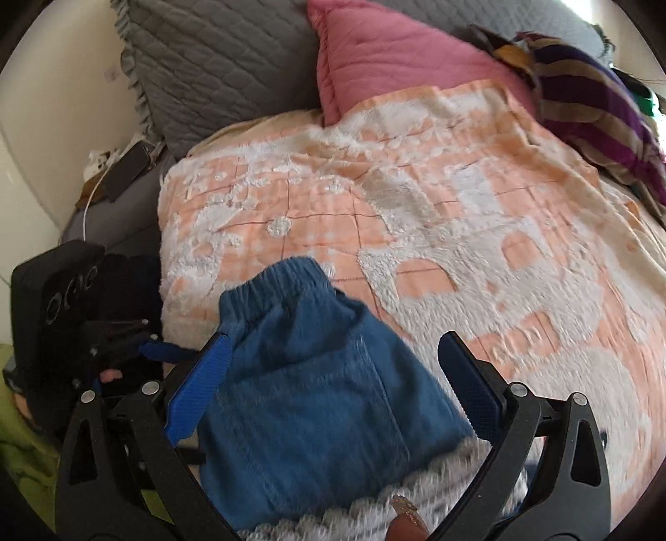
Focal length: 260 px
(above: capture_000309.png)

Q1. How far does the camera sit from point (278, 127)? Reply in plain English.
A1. Relative to the camera, point (278, 127) sits at a depth of 40.0 cm.

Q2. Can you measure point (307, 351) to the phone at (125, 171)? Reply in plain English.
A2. The vector from point (307, 351) to the phone at (125, 171) has a length of 64.7 cm.

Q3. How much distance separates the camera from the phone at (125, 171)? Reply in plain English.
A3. Looking through the camera, the phone at (125, 171) is about 44.8 cm away.

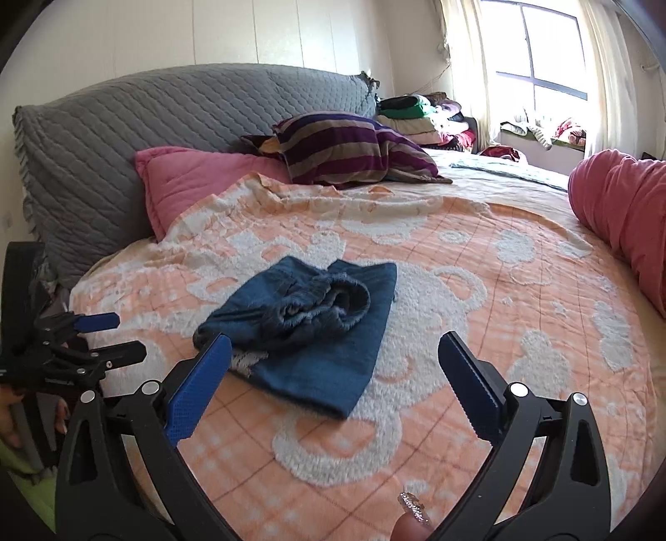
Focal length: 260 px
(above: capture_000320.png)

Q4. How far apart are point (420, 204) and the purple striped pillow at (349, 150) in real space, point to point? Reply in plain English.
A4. The distance from point (420, 204) to the purple striped pillow at (349, 150) is 31.1 cm.

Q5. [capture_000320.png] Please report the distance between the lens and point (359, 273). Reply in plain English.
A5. Point (359, 273) sits 36.6 cm from the camera.

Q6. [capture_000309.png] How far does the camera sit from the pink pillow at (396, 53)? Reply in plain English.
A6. Seen from the camera, the pink pillow at (396, 53) lies at a depth of 32.6 cm.

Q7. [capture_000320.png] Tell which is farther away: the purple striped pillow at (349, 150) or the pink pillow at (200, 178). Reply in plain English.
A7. Depth comparison of the purple striped pillow at (349, 150) and the pink pillow at (200, 178): the farther is the purple striped pillow.

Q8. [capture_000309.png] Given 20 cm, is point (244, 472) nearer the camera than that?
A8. Yep

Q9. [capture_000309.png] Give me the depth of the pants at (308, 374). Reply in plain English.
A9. The pants at (308, 374) appears at a camera distance of 14.4 cm.

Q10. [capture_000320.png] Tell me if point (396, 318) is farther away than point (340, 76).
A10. Nope

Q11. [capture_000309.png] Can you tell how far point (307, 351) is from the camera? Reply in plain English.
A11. The distance between the lens and point (307, 351) is 15.1 cm.

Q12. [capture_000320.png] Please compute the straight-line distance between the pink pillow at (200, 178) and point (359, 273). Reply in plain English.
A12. The actual distance between the pink pillow at (200, 178) and point (359, 273) is close to 56.5 cm.

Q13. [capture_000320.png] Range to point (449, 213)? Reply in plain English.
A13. Measured from the camera, point (449, 213) is 55.7 cm away.

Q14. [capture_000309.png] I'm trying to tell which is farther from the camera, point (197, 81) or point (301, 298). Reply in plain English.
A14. Between point (197, 81) and point (301, 298), the object deeper in the scene is point (197, 81).

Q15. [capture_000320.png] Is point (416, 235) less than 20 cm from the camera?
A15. Nope

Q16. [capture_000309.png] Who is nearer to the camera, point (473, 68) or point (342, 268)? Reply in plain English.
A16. Looking at point (473, 68) and point (342, 268), what sits nearer the lens is point (342, 268).

